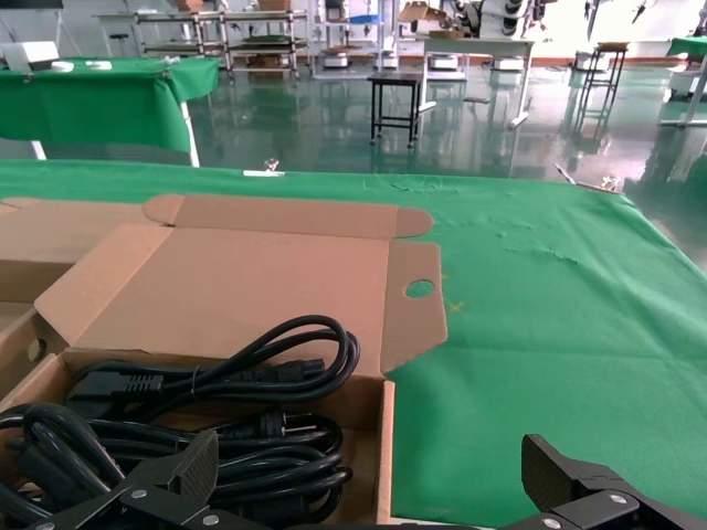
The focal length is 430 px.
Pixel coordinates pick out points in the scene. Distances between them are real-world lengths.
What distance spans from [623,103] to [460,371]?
14.392 ft

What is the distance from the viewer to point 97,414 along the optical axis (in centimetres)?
27.3

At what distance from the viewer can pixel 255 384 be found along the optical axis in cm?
27.1

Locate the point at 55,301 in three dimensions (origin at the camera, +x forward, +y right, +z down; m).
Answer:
(0.338, -0.237, 0.027)

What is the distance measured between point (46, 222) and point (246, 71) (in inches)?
217.82

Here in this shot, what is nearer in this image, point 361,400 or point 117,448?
point 117,448

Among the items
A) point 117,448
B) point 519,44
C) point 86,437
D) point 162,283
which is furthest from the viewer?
point 519,44

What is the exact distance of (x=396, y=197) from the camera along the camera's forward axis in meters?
0.656

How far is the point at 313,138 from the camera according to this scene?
3.156 metres

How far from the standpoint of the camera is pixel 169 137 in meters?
1.851

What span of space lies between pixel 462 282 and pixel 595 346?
140 millimetres

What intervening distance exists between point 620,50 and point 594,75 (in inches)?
20.36

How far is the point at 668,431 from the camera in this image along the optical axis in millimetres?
305

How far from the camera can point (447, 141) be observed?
9.843ft

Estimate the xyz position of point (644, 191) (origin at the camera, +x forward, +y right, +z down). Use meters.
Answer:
(2.290, 1.544, -0.406)

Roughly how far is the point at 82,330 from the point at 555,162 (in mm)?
2818

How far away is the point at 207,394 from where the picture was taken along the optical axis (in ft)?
0.916

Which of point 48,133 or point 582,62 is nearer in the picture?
point 48,133

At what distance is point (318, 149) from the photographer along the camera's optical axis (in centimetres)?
294.3

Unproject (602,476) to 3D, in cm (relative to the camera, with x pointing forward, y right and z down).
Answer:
(11.2, 6.4, 5.5)

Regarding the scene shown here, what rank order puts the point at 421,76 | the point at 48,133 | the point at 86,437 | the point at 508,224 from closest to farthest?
the point at 86,437
the point at 508,224
the point at 48,133
the point at 421,76

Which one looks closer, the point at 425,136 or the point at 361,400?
the point at 361,400

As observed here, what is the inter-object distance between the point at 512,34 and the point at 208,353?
3.221 m
